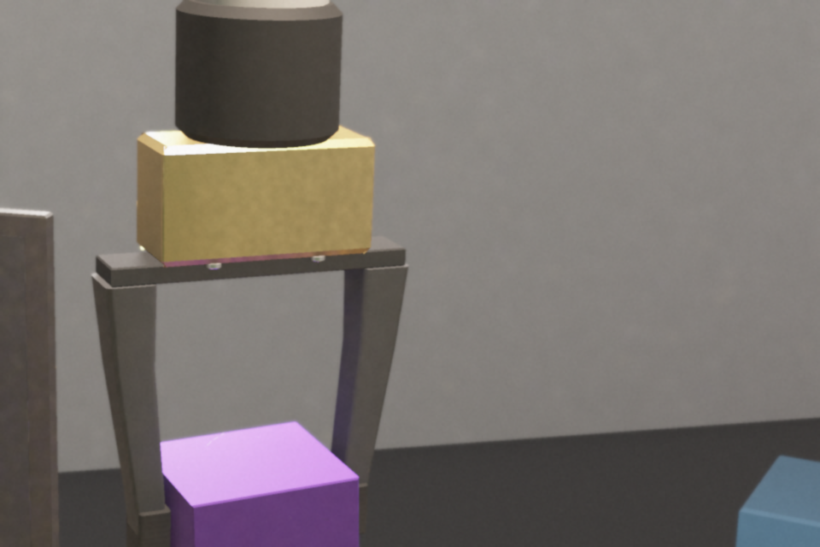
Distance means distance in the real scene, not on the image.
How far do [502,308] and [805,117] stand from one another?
932mm

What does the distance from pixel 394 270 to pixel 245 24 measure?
9.9cm

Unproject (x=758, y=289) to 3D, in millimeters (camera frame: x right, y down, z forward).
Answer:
(914, 42, 4537)

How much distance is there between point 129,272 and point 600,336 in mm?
3969

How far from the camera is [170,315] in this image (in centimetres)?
409.0

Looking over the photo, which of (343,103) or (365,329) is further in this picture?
(343,103)

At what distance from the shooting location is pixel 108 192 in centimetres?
397.2

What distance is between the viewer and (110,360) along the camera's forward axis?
0.521 metres

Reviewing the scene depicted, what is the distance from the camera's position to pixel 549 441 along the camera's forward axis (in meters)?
4.434

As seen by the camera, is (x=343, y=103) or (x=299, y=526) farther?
(x=343, y=103)

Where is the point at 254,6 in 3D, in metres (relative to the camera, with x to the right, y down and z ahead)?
(-0.045, -0.077, 0.499)

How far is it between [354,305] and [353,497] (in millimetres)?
61

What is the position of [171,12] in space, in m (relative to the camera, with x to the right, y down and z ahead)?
(-0.540, -0.591, 3.910)

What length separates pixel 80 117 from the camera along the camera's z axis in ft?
12.830

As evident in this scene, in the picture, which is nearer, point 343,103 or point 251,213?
point 251,213

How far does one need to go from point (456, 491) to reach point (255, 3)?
363.1cm

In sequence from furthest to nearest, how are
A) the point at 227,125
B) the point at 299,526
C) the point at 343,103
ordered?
the point at 343,103, the point at 299,526, the point at 227,125

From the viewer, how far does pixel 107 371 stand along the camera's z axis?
0.529 metres

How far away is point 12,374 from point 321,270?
20.0cm

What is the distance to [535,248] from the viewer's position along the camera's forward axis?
4.321m

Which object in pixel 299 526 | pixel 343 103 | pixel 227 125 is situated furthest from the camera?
pixel 343 103

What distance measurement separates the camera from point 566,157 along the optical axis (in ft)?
14.052

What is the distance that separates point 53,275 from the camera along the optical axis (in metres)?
0.681
